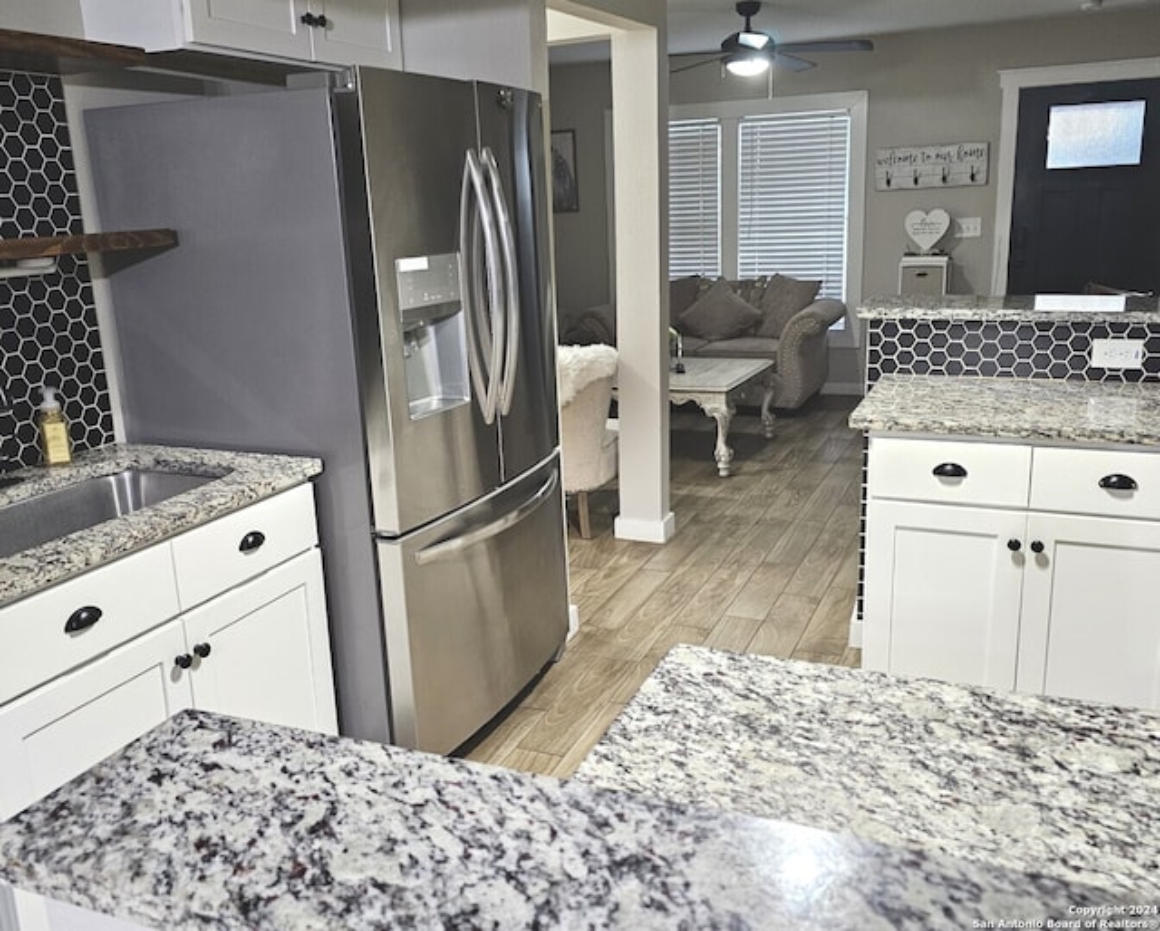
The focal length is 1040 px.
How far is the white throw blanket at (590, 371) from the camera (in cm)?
417.2
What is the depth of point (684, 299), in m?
7.73
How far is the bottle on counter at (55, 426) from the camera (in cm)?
245.1
